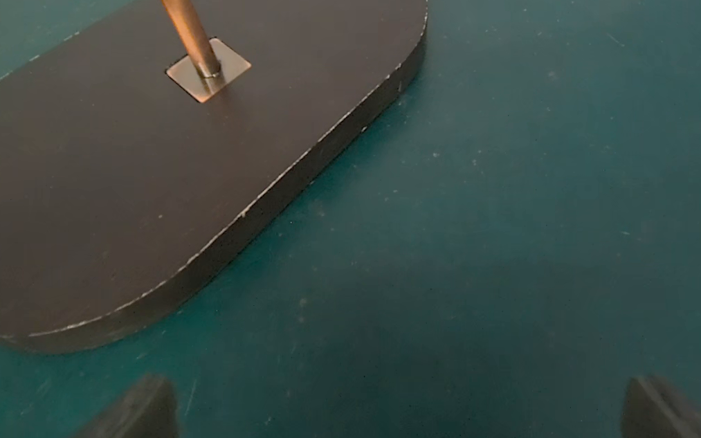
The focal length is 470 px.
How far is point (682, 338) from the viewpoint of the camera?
0.162m

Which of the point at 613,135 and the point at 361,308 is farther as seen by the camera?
the point at 613,135

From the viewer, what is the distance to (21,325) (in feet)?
0.494

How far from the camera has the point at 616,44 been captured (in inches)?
9.01

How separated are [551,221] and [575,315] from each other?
34mm

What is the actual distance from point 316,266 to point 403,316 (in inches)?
1.40

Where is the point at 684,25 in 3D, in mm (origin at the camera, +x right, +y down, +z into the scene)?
(190, -102, 239)

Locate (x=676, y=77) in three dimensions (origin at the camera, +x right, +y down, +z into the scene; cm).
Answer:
(16.6, -6.6, 21.8)

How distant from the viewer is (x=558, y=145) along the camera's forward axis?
0.199m

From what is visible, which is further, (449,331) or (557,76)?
(557,76)

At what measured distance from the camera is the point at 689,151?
0.197 m

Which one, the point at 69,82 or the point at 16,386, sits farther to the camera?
the point at 69,82

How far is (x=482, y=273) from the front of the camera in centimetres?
17.4

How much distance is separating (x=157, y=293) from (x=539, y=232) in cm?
13.8

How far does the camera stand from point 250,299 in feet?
0.564

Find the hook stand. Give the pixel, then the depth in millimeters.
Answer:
(144,151), 178 millimeters

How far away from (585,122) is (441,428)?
139 mm

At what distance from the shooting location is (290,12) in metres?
0.211
